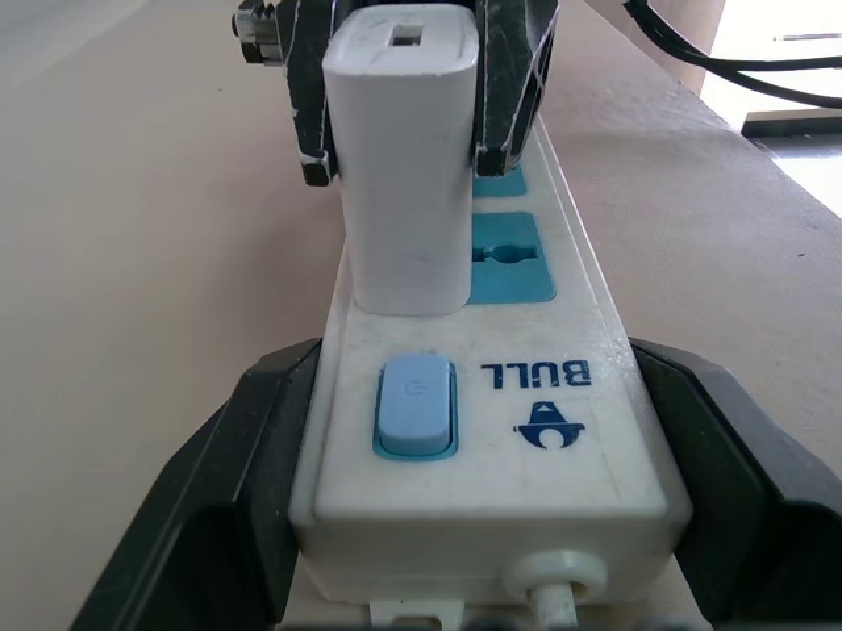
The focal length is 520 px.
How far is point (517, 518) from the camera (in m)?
0.070
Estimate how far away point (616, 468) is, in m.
0.074
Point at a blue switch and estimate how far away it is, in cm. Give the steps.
Location: (416, 401)
Endpoints: (378, 406), (454, 406)
Size in pixels = 454 - 378 = 76 px
Real size: about 1.2 cm
Distance = focal length * real size / size in pixels = 520 * 1.2 / 76 = 8.2 cm
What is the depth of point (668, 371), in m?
0.083
